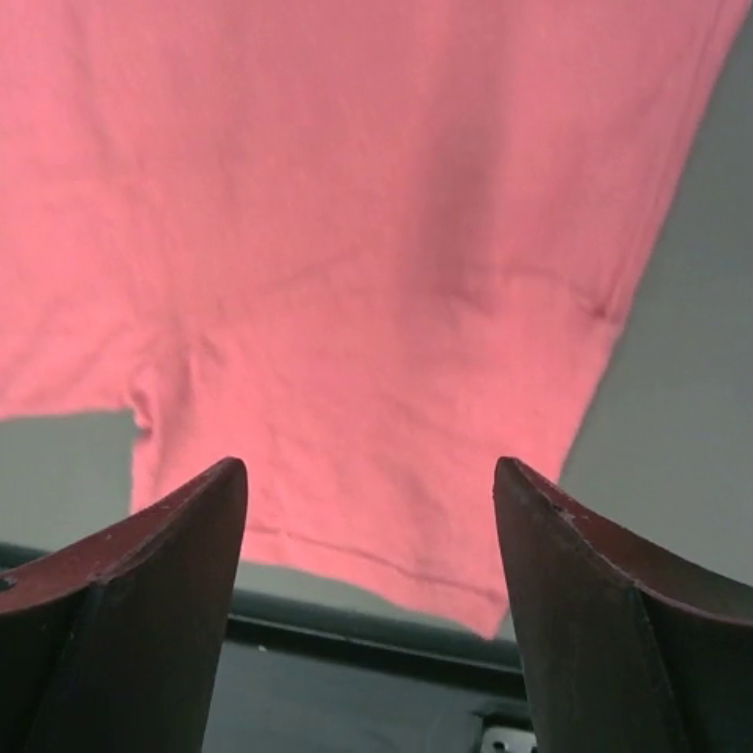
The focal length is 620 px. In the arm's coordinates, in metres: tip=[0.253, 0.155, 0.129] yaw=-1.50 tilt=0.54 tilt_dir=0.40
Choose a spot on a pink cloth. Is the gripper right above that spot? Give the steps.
Pink cloth: at (333, 236)
Going straight down, the gripper lands at: (426, 333)
Error right in the image ≈ -0.038 m
Error up in the image ≈ 0.039 m
Image right, in the arm's axes = (cos(yaw), sin(yaw)) = (cos(-1.50), sin(-1.50)) = (0.071, -0.997)
Image up, in the arm's axes = (-sin(yaw), cos(yaw)) = (0.997, 0.071)
Move = error right × image right + error up × image up = -0.038 × (0.071, -0.997) + 0.039 × (0.997, 0.071) = (0.036, 0.041) m
New position = tip + move = (0.253, 0.155) + (0.036, 0.041) = (0.289, 0.196) m
Length of the move = √(0.036² + 0.041²) = 0.055 m
Lined up (within 0.02 m)? 0.055 ≥ 0.02, so no
